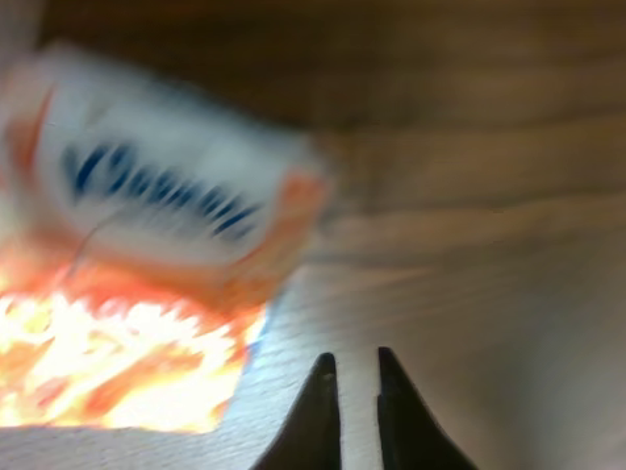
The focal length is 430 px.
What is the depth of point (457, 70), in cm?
10.6
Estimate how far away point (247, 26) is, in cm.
8.7
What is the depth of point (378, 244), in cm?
12.7
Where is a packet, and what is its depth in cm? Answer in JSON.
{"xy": [155, 195], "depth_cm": 8.7}
